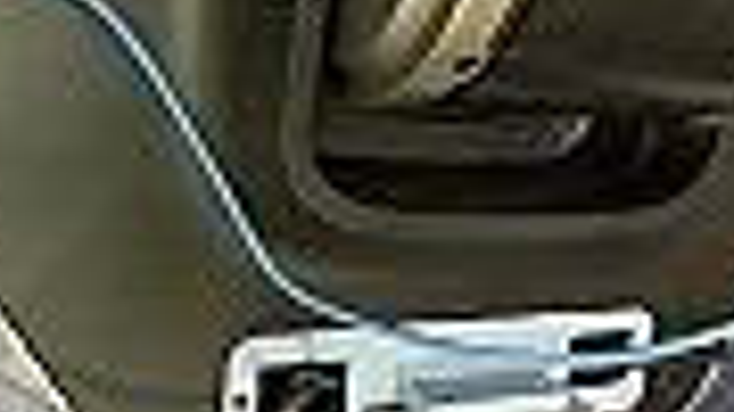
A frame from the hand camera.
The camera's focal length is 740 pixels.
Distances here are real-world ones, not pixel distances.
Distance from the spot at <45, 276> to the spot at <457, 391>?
~0.166 metres.
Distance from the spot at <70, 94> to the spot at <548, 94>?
~0.149 metres.
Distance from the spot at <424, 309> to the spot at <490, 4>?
~0.142 metres.
